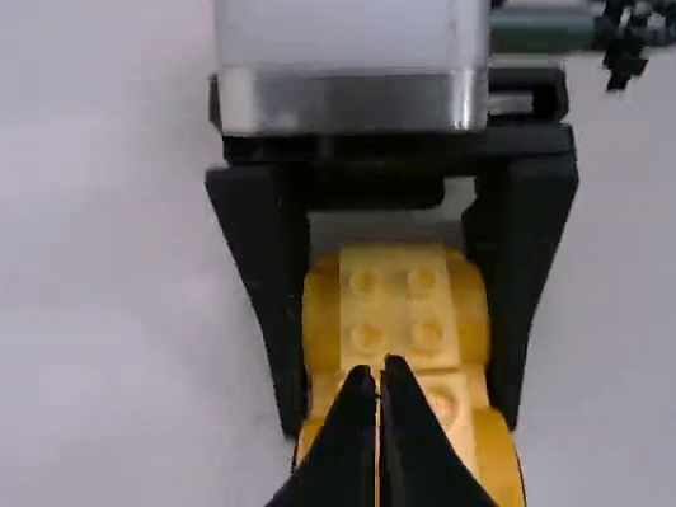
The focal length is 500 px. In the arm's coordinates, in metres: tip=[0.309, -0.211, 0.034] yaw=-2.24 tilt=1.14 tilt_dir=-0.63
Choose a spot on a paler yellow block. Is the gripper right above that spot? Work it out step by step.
Paler yellow block: at (408, 300)
Spot straight below the gripper: (396, 470)
Gap right in the picture ~ 0.007 m
Gap up in the picture ~ 0.035 m
Picture right, in the arm's axes = (cos(yaw), sin(yaw)) = (cos(-2.24), sin(-2.24)) = (-0.620, -0.784)
Picture up, in the arm's axes = (-sin(yaw), cos(yaw)) = (0.784, -0.620)
Move = gap right * picture right + gap up * picture up = 0.007 * (-0.620, -0.784) + 0.035 * (0.784, -0.620) = (0.023, -0.027) m
Target = tip + move = (0.309, -0.211) + (0.023, -0.027) = (0.332, -0.238) m
Length of the move = sqrt(0.023**2 + (-0.027)**2) = 0.035 m
Lined up (within 0.02 m)? 0.035 >= 0.02, so no
